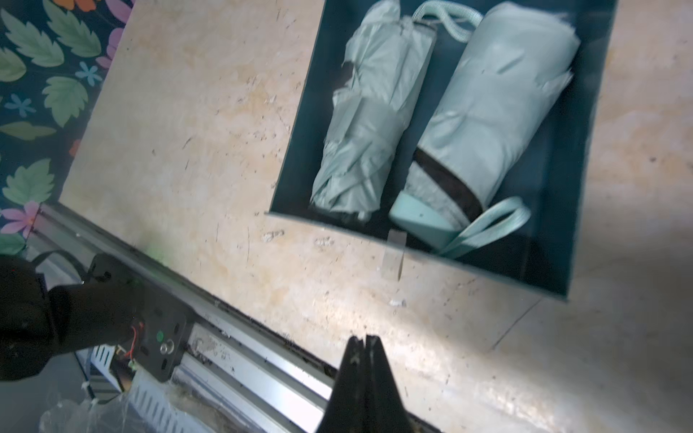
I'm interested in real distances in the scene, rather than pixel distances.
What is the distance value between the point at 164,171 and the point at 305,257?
0.250m

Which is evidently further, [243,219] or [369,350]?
[243,219]

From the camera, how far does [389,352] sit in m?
0.193

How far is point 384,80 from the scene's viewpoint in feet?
0.556

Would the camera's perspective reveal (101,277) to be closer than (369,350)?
No

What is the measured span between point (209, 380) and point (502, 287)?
0.284 m

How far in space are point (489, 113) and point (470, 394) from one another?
180 mm

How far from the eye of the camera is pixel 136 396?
0.877 feet

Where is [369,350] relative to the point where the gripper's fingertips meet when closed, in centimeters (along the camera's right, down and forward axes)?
(0.4, -0.6, -1.3)

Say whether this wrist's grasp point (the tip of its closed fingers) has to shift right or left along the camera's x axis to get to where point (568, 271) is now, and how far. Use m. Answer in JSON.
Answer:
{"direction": "right", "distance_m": 0.101}

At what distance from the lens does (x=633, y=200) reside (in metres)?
0.157

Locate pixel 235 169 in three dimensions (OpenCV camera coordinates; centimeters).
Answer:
(-14.0, -4.7, 28.3)

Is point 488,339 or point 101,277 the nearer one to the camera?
point 488,339

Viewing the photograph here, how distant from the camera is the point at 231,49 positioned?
0.318m

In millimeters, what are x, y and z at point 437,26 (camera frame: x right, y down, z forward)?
(72, -151, 213)

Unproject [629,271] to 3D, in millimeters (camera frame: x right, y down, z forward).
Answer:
(173, 35, 152)

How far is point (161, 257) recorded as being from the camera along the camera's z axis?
303 millimetres

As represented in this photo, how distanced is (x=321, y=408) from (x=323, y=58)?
26.7cm

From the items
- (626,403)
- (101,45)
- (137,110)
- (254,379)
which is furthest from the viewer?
(101,45)

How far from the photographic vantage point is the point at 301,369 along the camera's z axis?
0.214 metres

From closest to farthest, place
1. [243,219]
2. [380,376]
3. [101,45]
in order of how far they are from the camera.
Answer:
[380,376] < [243,219] < [101,45]

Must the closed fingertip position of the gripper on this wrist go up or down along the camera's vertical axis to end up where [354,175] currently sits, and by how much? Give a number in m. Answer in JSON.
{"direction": "up", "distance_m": 0.073}

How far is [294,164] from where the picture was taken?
0.190 metres

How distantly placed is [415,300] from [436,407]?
0.229 ft

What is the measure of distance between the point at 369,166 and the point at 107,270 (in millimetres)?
381

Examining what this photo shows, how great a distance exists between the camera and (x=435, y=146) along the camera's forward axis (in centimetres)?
16.4

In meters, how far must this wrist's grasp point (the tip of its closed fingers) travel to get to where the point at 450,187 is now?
0.108
